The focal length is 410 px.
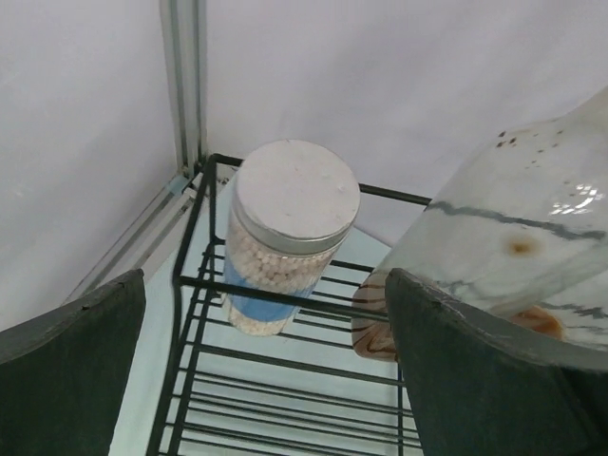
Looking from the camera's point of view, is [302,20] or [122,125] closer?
[302,20]

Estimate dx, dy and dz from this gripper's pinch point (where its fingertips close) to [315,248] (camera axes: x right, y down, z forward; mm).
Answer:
(19, -10, 33)

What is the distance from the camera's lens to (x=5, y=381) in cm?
6.6

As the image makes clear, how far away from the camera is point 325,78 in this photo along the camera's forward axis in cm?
37.9

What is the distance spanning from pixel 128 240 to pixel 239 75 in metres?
0.240

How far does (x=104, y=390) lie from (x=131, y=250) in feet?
1.322

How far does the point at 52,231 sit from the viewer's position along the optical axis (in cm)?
36.9

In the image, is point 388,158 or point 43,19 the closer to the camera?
point 43,19

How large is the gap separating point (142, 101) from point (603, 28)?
37.2cm

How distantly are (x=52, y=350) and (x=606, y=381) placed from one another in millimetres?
95

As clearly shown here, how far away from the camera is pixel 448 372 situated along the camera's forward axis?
0.100m

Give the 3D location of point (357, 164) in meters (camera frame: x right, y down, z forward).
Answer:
(0.056, -0.068, 0.444)

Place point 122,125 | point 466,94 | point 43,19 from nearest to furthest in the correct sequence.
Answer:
point 43,19 < point 466,94 < point 122,125

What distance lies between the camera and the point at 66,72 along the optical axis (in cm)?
29.2

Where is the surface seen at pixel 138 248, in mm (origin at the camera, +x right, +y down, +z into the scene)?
(-202, 25, 480)

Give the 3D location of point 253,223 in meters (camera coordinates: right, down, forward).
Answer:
(-0.022, -0.002, 0.175)

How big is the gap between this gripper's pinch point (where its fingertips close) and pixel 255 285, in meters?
0.065

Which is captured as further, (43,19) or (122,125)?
(122,125)

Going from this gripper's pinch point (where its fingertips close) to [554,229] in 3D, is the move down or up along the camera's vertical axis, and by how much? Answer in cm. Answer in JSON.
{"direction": "up", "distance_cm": 1.9}

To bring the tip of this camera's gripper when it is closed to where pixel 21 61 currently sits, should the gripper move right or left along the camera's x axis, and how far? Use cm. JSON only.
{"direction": "left", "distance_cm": 17.1}

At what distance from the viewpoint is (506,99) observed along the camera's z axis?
32.1cm

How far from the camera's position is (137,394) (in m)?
0.387

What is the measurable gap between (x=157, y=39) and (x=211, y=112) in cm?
12.1

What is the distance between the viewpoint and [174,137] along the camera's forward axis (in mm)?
505

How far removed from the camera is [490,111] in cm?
33.4

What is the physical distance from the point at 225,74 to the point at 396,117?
7.33 inches

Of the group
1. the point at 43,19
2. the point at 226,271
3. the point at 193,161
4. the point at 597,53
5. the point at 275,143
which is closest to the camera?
the point at 275,143
